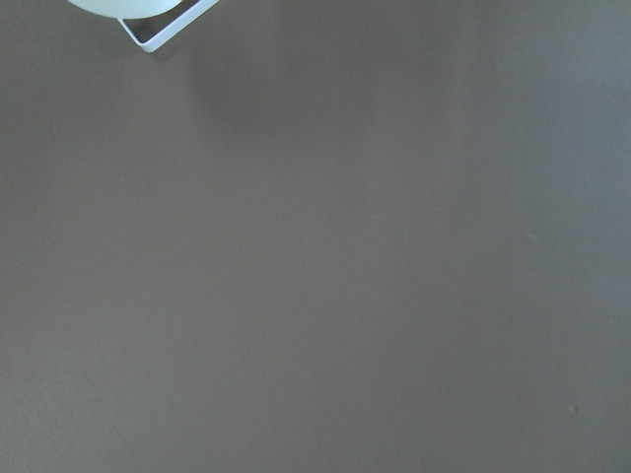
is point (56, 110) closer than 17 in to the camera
Yes
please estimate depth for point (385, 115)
32.1 cm
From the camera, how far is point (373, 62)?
31.7 cm
